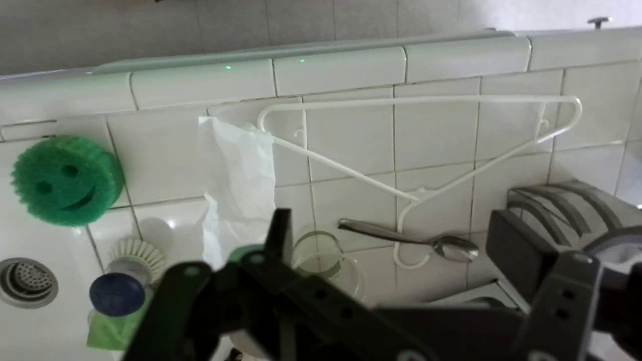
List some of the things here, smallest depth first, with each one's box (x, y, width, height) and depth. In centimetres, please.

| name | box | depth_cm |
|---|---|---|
| green smiley sponge | [12, 136, 111, 90] | 39.2 |
| white paper towel | [199, 117, 76, 153] | 42.2 |
| green sponge | [86, 289, 68, 62] | 49.5 |
| clear plastic cup | [292, 231, 73, 70] | 49.6 |
| metal spoon | [338, 219, 141, 44] | 51.2 |
| metal sink drain | [0, 258, 58, 51] | 71.6 |

